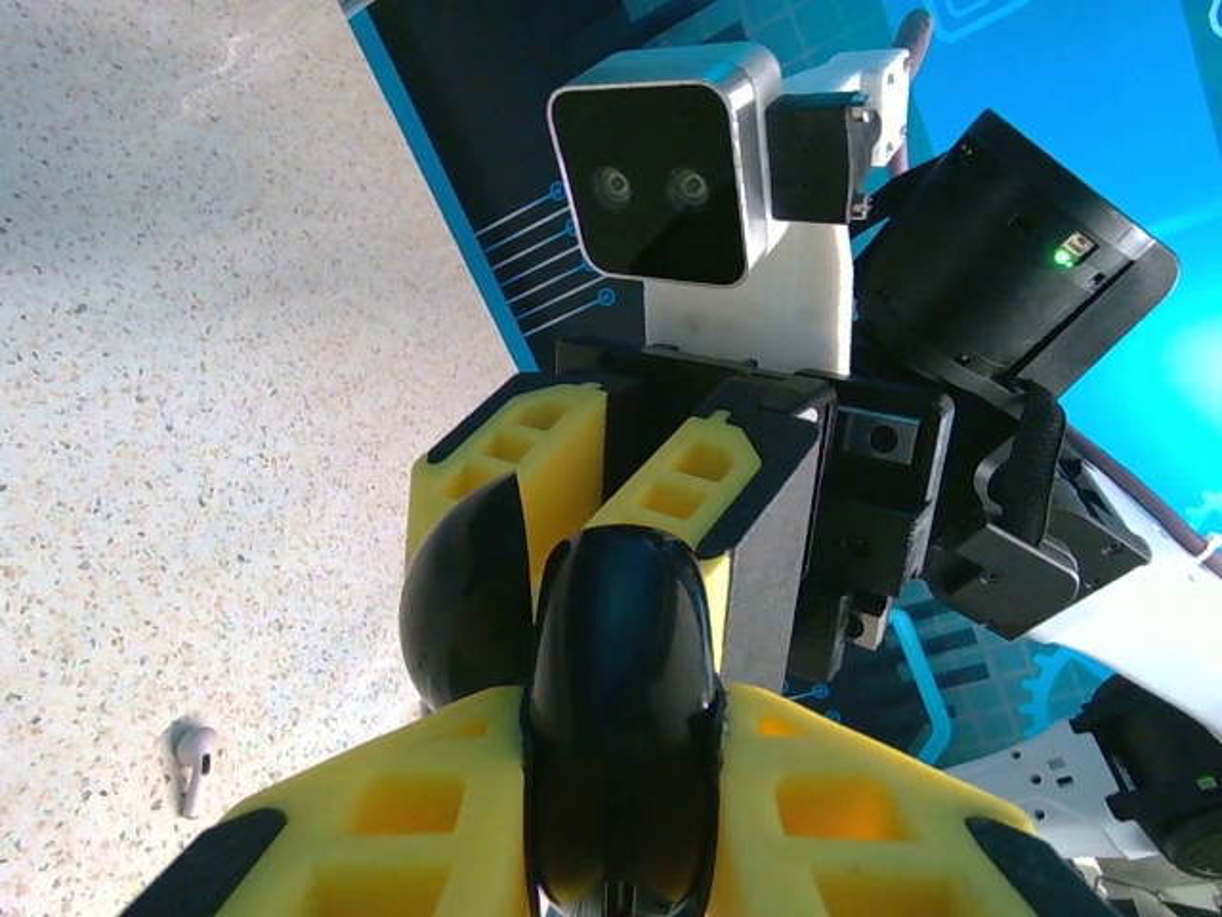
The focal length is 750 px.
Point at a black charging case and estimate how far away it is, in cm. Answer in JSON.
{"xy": [621, 726], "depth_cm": 7.2}
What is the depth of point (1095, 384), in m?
0.634
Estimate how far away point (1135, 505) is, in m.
0.278
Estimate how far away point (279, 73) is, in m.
0.519
